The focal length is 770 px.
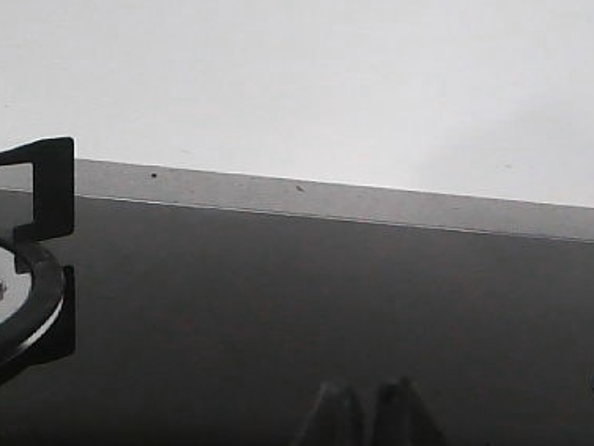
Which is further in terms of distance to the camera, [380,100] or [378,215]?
[380,100]

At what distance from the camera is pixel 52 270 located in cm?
37.4

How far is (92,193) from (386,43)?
0.223 metres

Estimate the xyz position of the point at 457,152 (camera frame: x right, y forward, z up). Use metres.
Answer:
(0.120, 0.569, 0.053)

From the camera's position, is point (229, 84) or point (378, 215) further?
point (229, 84)

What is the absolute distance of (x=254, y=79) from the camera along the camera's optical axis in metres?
0.555

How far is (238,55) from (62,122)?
0.442ft

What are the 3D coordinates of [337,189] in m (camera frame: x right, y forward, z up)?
(0.030, 0.567, 0.024)

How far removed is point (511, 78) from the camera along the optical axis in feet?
1.797

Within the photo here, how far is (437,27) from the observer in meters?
0.538

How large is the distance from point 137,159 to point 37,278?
226 millimetres

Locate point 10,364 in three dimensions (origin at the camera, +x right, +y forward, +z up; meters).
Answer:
(-0.111, 0.318, -0.055)

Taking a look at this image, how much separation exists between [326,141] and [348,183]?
37 mm

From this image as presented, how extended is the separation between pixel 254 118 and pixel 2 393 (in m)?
0.309

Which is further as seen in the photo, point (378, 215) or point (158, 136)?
point (158, 136)

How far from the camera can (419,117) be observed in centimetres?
56.1

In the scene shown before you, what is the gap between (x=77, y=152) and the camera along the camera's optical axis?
1.907 ft

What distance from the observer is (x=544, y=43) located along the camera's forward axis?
0.539 m

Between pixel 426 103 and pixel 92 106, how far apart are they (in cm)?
23.7

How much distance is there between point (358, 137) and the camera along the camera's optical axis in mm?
569

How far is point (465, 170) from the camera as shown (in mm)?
574
